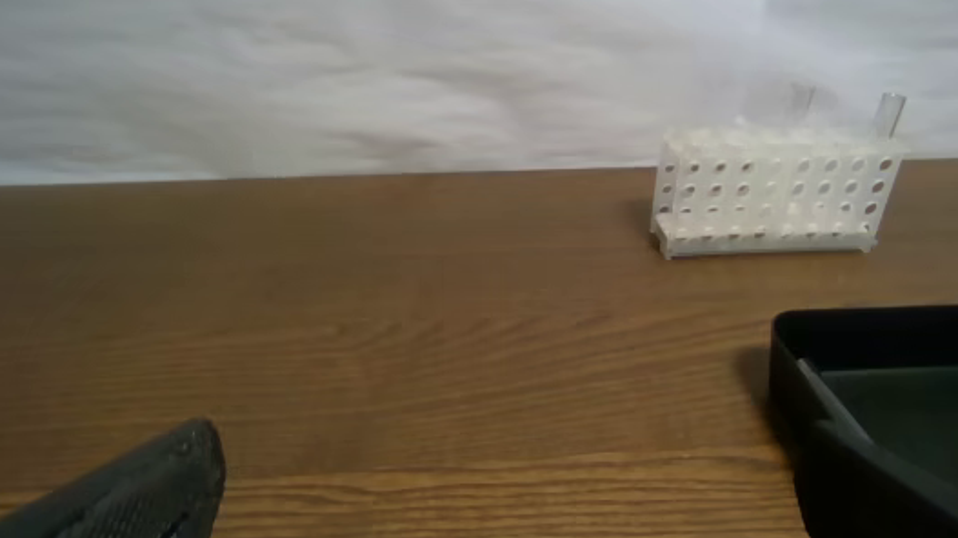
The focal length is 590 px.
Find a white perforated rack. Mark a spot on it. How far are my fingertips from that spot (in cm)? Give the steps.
Where the fingertips would meet: at (507, 457), depth ~ 9.7 cm
White perforated rack: at (762, 191), depth ~ 46.4 cm
Forward = object depth - fingertip depth = 46.4 - 9.7 = 36.7 cm
Right of the fingertips ~ 20.2 cm
Down from the fingertips ~ -7.4 cm
Total distance = sqrt(forward**2 + right**2 + down**2) = sqrt(36.7**2 + 20.2**2 + (-7.4)**2) = 42.5 cm
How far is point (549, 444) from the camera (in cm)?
31.5
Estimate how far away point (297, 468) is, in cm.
30.3
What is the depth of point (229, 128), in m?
0.60
